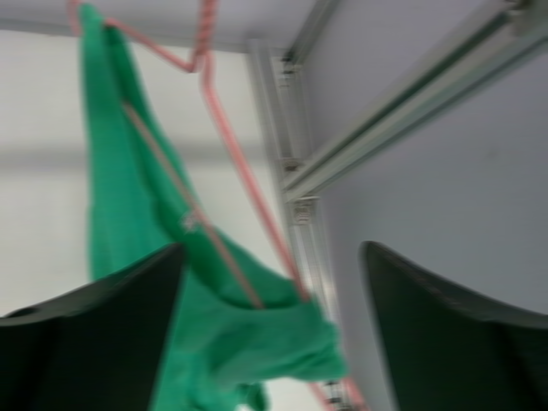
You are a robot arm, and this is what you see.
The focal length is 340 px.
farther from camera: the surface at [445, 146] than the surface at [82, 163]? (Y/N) N.
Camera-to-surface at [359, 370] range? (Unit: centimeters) 55.4 centimetres.
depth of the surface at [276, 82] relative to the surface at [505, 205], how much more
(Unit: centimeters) 34.2 centimetres.
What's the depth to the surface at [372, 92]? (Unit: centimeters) 48.9 centimetres.
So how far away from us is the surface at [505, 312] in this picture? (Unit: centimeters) 7.2 centimetres.
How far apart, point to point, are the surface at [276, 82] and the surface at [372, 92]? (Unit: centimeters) 21.2 centimetres.
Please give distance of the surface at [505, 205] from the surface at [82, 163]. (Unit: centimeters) 56.0 centimetres.
